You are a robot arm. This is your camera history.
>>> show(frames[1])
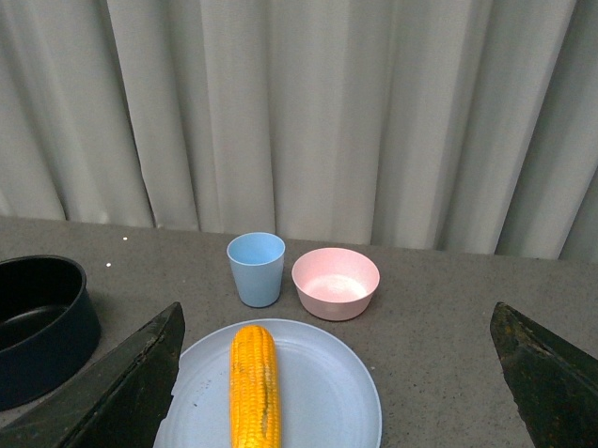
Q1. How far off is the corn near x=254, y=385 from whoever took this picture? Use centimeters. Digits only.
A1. 34.9

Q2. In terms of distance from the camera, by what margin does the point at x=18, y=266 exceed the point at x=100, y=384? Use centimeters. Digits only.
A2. 40.1

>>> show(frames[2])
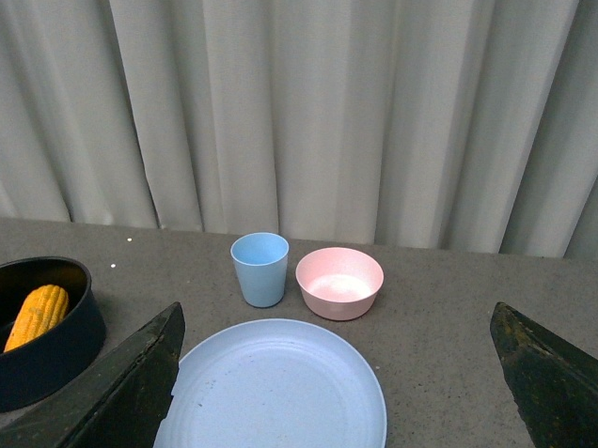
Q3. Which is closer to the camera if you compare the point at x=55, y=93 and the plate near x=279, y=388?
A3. plate near x=279, y=388

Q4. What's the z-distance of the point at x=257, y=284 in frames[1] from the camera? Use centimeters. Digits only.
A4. 48.8

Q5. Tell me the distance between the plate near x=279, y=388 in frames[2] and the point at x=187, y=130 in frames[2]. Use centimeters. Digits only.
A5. 43.0

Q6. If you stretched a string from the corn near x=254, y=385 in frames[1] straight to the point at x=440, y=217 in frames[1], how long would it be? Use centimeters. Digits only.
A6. 44.4

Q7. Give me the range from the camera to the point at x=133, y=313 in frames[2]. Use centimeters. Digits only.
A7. 51.2

